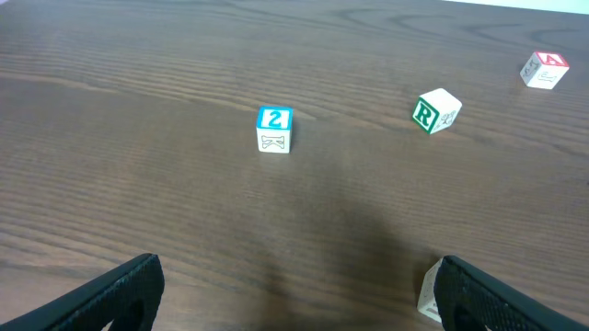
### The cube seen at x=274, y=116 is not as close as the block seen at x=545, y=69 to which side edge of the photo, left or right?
right

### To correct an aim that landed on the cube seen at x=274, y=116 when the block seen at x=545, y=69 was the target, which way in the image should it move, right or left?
right

